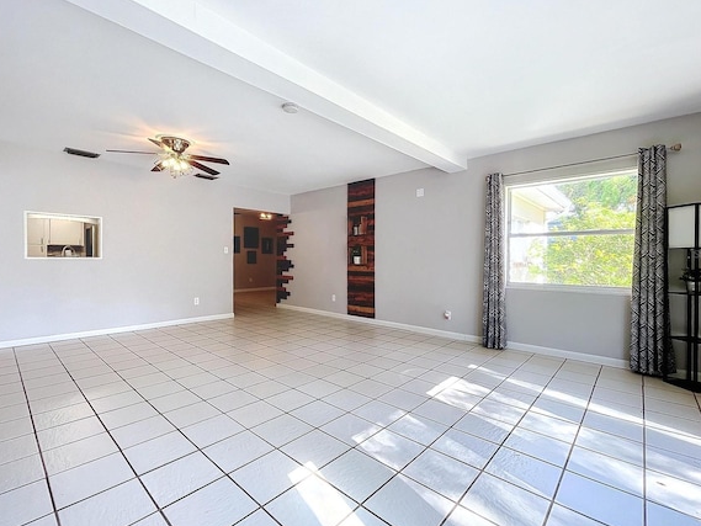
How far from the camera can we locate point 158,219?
555 centimetres

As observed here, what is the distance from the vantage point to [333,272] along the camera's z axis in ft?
22.1

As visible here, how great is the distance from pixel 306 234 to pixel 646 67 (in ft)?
19.1

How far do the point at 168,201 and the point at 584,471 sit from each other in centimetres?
628

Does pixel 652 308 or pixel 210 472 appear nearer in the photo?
pixel 210 472

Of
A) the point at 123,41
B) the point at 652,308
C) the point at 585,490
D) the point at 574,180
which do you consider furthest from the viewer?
the point at 574,180

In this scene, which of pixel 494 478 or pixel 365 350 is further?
pixel 365 350

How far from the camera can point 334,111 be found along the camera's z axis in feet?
9.33

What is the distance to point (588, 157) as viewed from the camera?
3.87 metres

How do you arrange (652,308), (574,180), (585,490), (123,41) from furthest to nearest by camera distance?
(574,180), (652,308), (123,41), (585,490)

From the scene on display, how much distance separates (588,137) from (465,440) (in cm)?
372

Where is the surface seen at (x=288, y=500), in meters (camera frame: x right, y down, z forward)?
(-0.31, 1.18, 1.66)

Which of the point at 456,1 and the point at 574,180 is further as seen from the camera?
the point at 574,180

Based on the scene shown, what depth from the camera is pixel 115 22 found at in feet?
6.13

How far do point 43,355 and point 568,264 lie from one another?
6.49 meters

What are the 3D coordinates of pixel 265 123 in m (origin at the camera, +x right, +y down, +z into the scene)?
(-0.92, -1.51, 3.50)

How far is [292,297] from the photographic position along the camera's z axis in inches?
301

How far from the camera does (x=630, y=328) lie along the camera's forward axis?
12.0 ft

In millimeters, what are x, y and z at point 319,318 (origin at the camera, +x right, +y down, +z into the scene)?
(-630, 1102, 6633)

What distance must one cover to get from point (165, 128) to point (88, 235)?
2.71 meters

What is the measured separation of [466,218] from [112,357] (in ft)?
16.2

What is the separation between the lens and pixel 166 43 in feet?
6.30

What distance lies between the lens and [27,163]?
4.31 m
